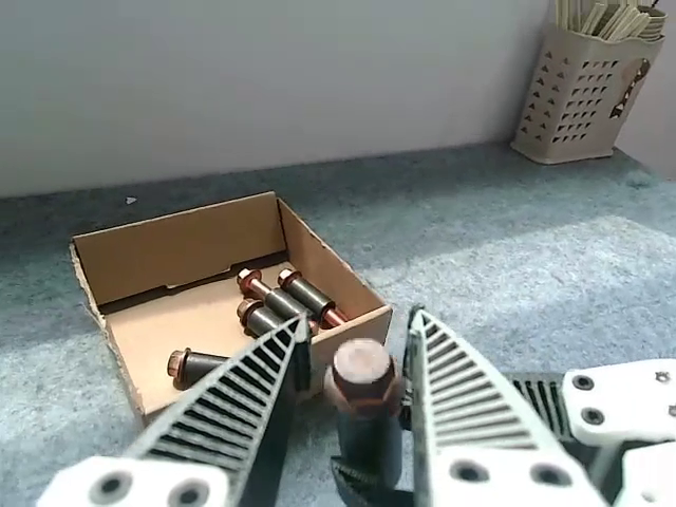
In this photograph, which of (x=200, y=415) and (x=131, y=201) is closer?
(x=200, y=415)

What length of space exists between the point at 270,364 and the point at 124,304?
26.5 cm

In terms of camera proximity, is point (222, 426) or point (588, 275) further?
point (588, 275)

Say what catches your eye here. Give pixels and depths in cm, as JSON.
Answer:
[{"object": "bolt", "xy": [362, 364], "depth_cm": 12.5}]

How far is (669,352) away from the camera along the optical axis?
0.365 m

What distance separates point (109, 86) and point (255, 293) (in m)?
0.230

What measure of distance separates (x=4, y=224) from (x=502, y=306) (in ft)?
1.367

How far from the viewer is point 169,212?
0.440 meters

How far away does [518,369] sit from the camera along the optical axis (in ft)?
1.099

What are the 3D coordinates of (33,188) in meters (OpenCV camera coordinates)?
(-0.278, -0.059, 0.436)

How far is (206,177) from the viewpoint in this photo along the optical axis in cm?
49.8

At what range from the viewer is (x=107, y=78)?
1.354ft

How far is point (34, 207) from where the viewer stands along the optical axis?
1.386 feet

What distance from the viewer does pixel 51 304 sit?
335mm

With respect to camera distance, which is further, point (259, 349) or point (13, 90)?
point (13, 90)

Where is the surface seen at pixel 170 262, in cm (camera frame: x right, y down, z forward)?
(-12.0, 0.7, 34.3)

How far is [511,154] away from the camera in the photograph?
0.637 m

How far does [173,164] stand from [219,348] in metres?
0.239
